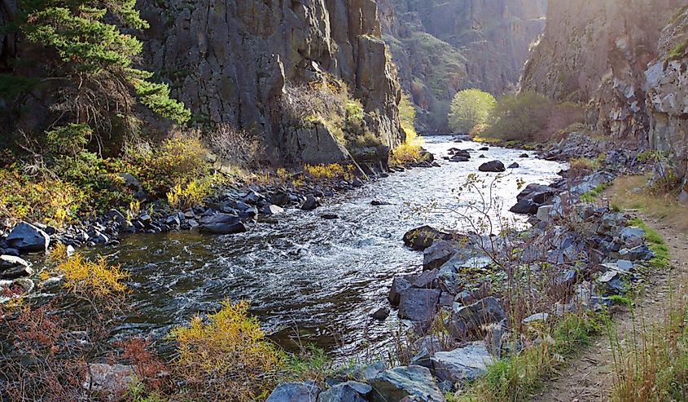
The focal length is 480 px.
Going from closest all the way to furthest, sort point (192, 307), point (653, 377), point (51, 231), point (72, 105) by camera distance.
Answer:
1. point (653, 377)
2. point (192, 307)
3. point (51, 231)
4. point (72, 105)

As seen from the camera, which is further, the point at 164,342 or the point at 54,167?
the point at 54,167

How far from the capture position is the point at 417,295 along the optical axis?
1050 centimetres

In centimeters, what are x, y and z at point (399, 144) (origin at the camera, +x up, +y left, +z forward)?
(554, -546, 4734)

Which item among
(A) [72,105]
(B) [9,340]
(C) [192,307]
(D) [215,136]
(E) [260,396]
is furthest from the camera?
(D) [215,136]

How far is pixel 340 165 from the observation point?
109 feet

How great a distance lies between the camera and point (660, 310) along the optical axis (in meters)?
6.08

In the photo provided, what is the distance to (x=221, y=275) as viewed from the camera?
44.0ft

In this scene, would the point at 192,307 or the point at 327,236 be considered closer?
the point at 192,307

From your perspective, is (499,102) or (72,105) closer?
(72,105)

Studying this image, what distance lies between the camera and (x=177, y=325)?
973 cm

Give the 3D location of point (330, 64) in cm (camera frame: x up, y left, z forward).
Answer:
(1144, 110, 4034)

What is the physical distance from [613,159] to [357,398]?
104 feet

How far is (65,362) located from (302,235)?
11533 millimetres

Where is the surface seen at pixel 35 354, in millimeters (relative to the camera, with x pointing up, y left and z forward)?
(-2396, 4830, 7508)

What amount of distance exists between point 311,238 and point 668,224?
1097 centimetres

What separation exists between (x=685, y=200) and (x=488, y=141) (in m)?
61.7

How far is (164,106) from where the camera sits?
22141 millimetres

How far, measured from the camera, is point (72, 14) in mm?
19328

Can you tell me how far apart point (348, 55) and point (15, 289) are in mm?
38734

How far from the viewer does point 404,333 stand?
900 centimetres

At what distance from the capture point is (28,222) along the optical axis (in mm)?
16547

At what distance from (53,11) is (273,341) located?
16.5 meters
